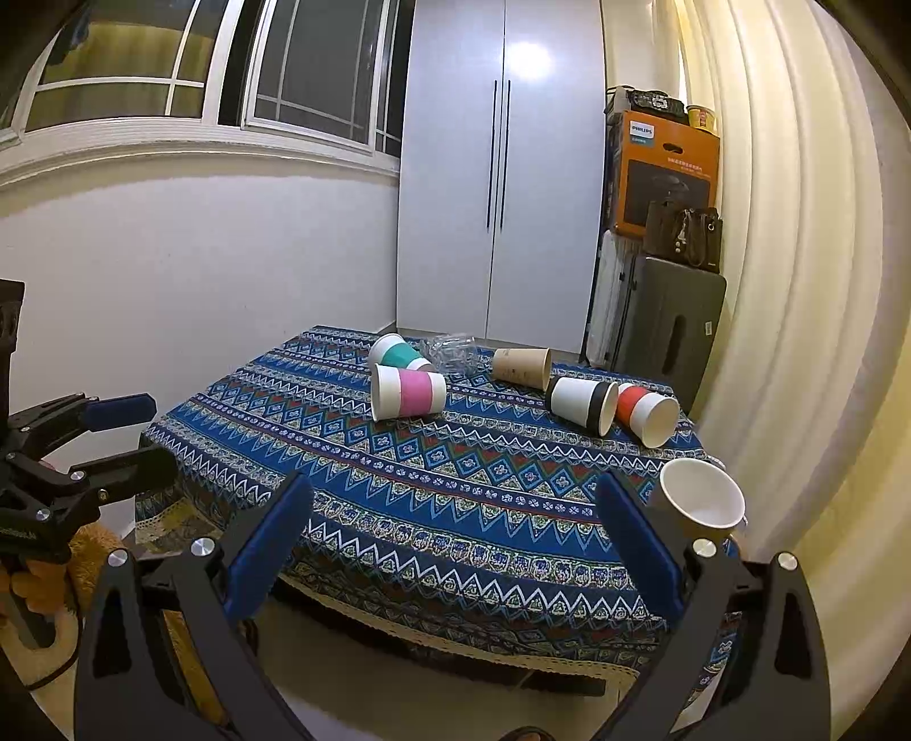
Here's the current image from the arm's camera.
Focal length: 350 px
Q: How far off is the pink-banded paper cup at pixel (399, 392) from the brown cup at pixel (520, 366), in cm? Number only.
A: 20.7
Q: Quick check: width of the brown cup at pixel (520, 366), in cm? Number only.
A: 5.7
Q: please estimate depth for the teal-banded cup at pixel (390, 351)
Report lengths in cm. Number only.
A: 52.6
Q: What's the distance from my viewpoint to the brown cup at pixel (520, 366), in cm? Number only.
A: 54.3
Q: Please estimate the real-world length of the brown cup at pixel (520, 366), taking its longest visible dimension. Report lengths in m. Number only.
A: 0.094
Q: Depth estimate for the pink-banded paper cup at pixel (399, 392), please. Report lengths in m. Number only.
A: 0.434
